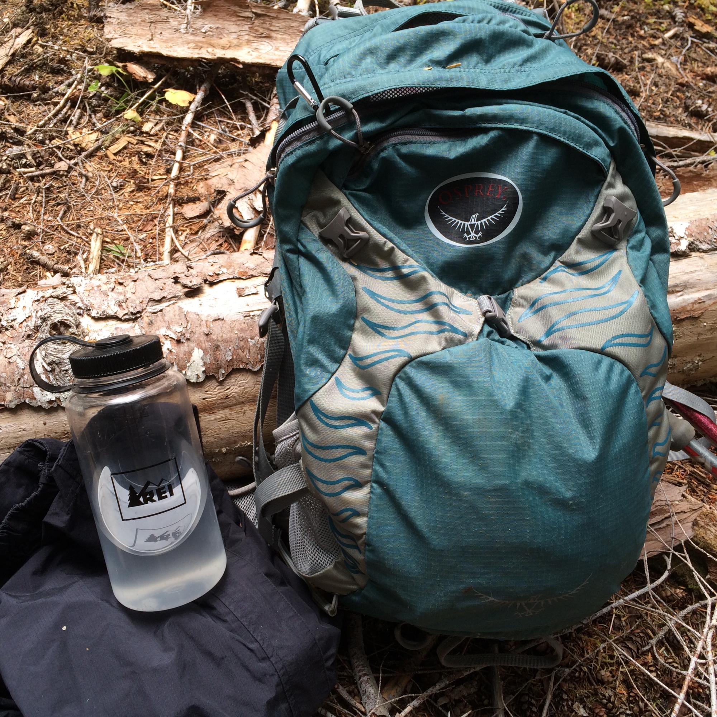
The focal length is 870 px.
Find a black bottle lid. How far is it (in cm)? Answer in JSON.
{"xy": [115, 355], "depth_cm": 60.5}
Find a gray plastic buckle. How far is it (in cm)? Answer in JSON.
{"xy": [343, 235], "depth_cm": 63.7}
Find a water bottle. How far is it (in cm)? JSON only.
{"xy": [141, 469], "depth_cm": 64.3}
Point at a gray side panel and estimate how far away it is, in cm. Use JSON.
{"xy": [368, 375], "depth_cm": 62.8}
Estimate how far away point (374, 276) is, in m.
0.644
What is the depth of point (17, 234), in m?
0.907
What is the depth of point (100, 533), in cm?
65.2
